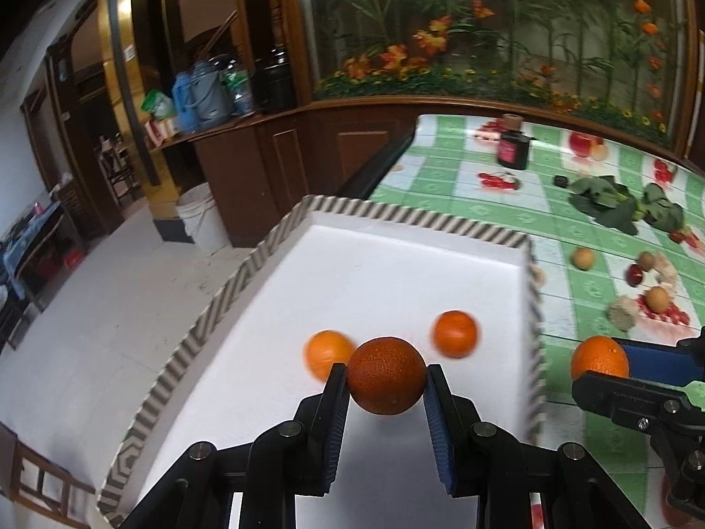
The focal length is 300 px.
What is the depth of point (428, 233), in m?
0.279
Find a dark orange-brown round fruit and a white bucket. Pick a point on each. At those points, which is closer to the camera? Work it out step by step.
Dark orange-brown round fruit: at (387, 371), depth ~ 10.7 cm
White bucket: at (197, 208), depth ~ 143.5 cm
Compare the depths: 10.7 < 143.5
Closer: dark orange-brown round fruit
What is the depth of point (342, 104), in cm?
107.5
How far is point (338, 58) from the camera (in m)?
1.010
